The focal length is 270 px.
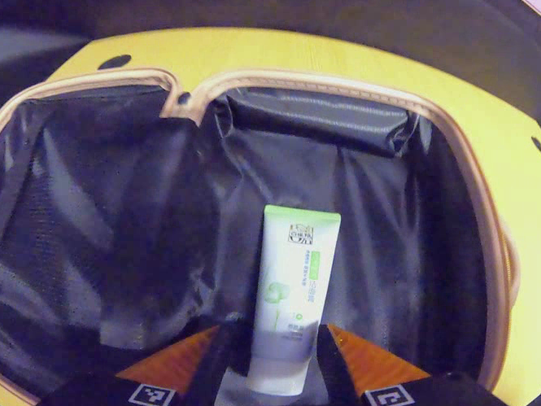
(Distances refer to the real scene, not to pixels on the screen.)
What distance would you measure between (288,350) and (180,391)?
3.22 inches

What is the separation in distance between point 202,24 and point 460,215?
0.481 m

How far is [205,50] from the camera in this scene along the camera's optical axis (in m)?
0.310

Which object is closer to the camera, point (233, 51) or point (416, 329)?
point (416, 329)

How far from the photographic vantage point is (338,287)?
0.186m

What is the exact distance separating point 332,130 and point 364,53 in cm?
26.7

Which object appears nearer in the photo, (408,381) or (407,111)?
(408,381)

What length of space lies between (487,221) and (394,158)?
125 mm

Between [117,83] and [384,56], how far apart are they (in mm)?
412

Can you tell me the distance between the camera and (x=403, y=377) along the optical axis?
2.73 inches

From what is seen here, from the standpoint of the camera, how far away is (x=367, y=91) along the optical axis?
19.4cm

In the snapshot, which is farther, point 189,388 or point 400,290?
point 400,290

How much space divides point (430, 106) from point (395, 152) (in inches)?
2.61

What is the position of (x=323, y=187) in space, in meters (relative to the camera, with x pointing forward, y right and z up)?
(0.221, 0.046, 0.015)

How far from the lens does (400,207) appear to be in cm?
21.9

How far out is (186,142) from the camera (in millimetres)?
158

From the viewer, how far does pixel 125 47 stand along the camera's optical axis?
307 millimetres

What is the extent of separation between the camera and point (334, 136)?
228 millimetres

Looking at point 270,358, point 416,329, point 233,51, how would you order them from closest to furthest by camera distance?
point 270,358
point 416,329
point 233,51

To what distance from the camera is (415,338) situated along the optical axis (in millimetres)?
167

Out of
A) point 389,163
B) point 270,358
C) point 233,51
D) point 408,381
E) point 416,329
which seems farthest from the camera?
point 233,51

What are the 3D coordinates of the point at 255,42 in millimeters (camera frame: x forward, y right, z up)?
(328, -25, 279)

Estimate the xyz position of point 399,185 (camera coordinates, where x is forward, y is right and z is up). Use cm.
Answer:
(22.8, 12.4, 2.0)
